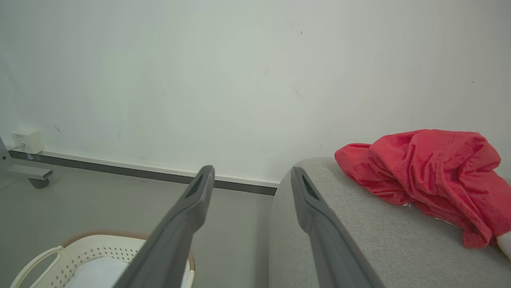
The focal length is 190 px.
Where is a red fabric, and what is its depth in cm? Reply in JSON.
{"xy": [424, 167], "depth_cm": 24.9}
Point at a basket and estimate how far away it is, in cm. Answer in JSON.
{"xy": [116, 244], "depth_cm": 45.2}
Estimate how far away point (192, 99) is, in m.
0.654
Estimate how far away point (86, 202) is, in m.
0.687
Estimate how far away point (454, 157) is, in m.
0.234
